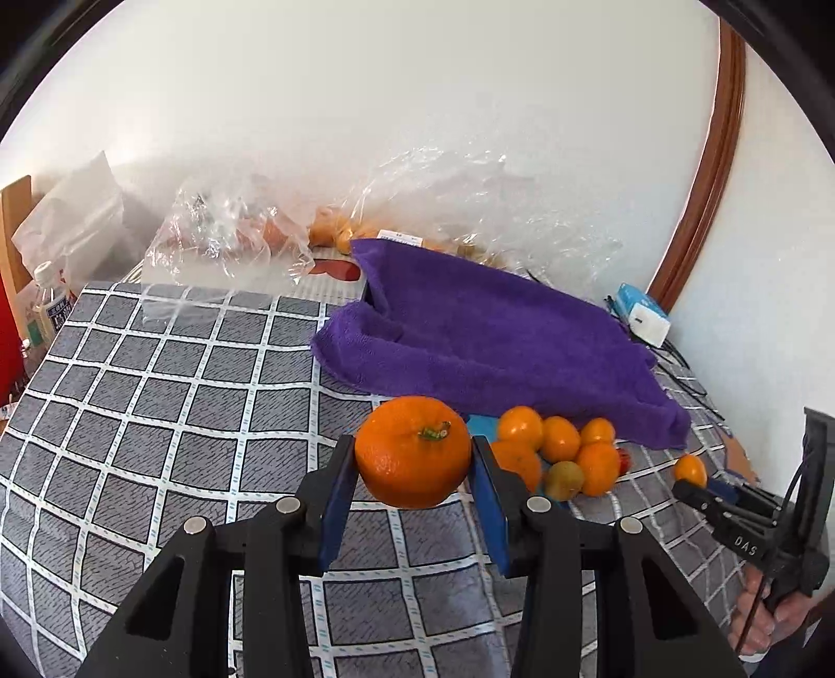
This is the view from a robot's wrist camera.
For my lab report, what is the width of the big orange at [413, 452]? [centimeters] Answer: I'd say 3.9 cm.
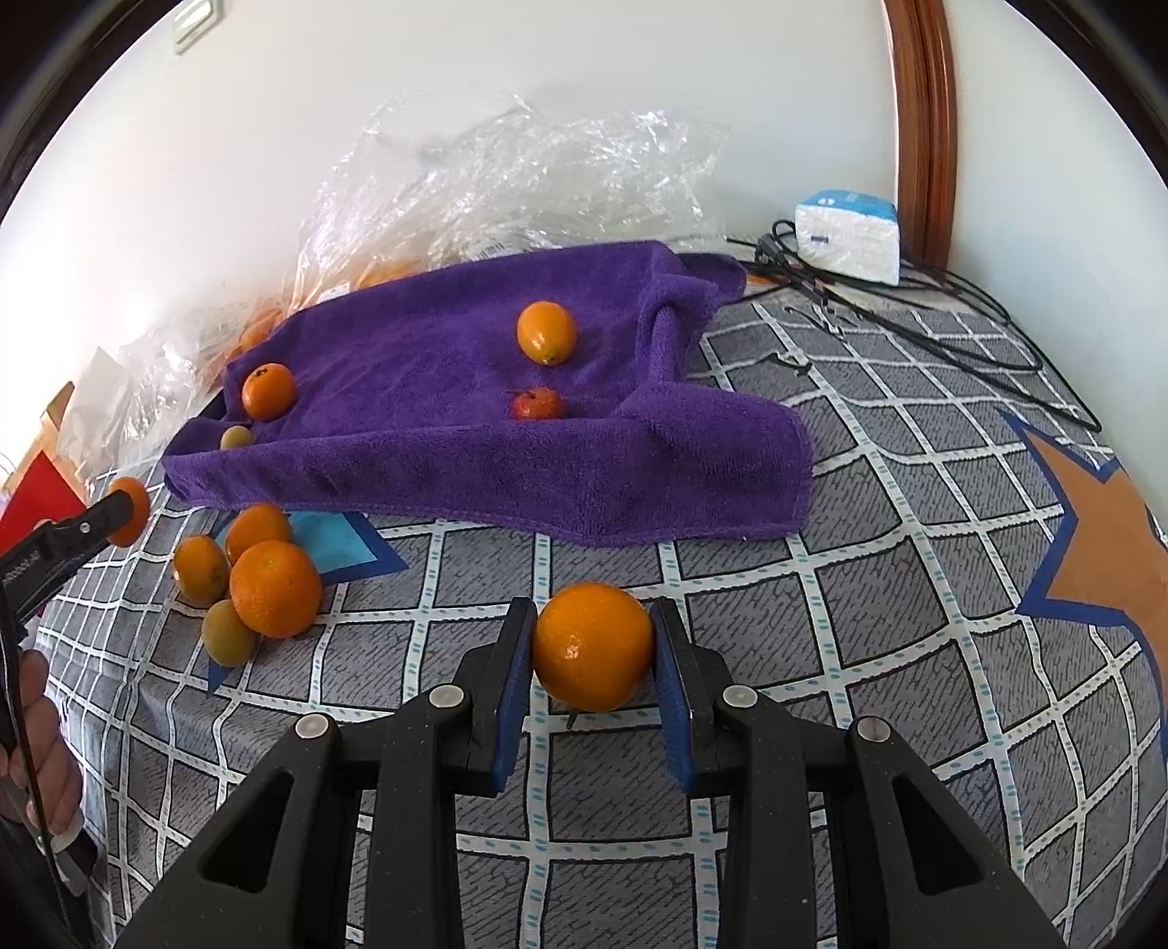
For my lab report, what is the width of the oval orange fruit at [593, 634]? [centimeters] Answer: I'd say 2.8 cm.
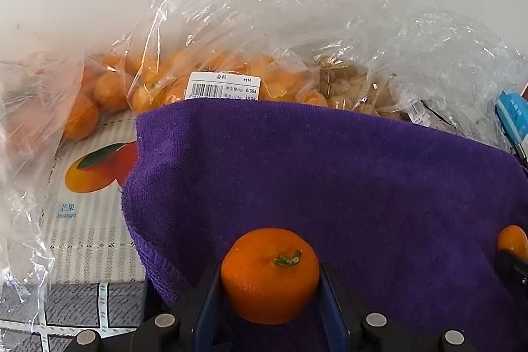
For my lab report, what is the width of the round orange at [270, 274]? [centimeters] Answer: I'd say 3.8 cm.
